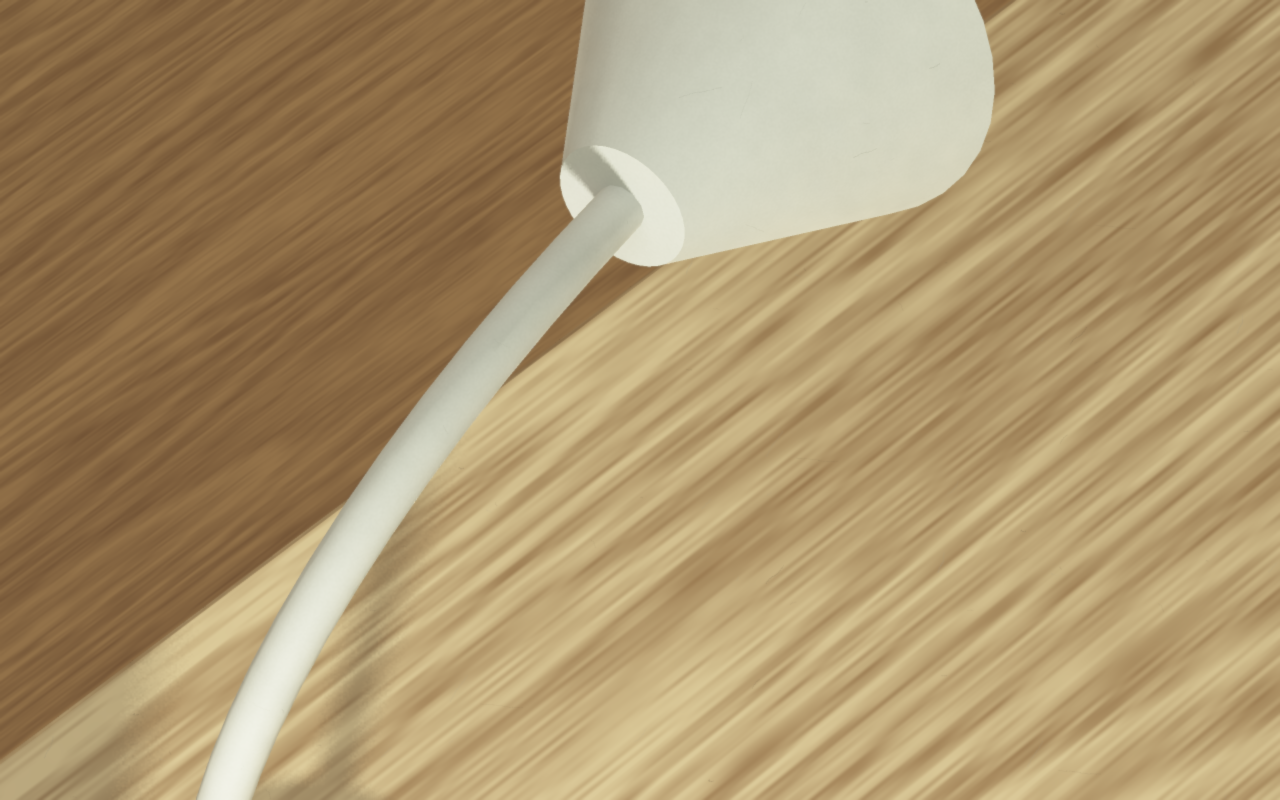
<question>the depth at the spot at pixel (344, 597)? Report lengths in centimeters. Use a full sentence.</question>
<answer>Seen from the camera, the spot at pixel (344, 597) lies at a depth of 62.8 cm.</answer>
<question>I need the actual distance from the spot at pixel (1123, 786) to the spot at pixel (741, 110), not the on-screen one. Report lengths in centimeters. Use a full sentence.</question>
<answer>The 3D distance between the spot at pixel (1123, 786) and the spot at pixel (741, 110) comes to 45.5 cm.</answer>
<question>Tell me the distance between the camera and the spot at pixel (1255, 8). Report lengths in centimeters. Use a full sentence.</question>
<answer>The camera sees the spot at pixel (1255, 8) at a depth of 110.7 cm.</answer>
